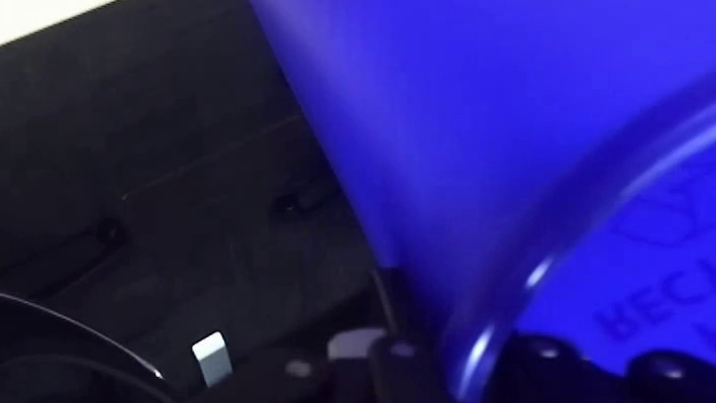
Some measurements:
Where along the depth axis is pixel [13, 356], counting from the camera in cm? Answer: 99 centimeters
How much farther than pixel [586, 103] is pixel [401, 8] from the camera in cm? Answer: 4 centimeters
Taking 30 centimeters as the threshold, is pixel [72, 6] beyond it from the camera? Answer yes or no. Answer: Yes
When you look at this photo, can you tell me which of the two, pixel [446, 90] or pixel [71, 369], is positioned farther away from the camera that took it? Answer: Pixel [71, 369]
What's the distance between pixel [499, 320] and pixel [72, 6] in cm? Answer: 48 centimeters
